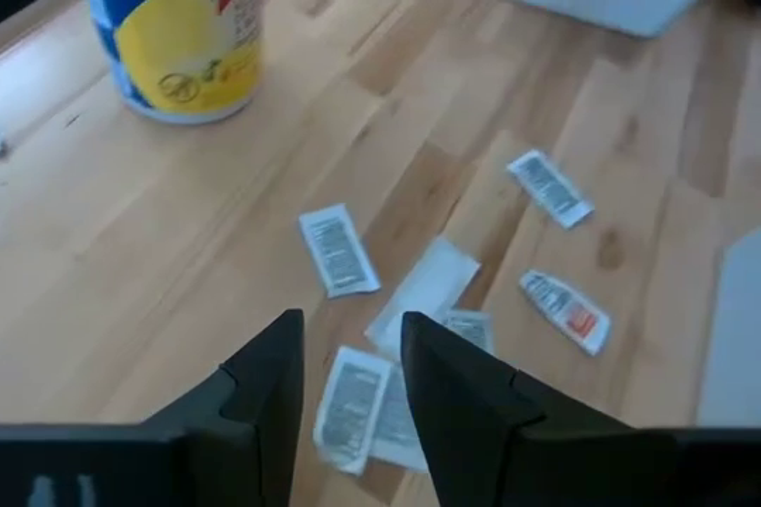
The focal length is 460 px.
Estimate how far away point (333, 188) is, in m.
0.31
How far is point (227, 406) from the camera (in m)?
0.06
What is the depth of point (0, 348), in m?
0.24
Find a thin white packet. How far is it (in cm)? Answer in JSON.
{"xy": [326, 224], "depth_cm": 30.1}
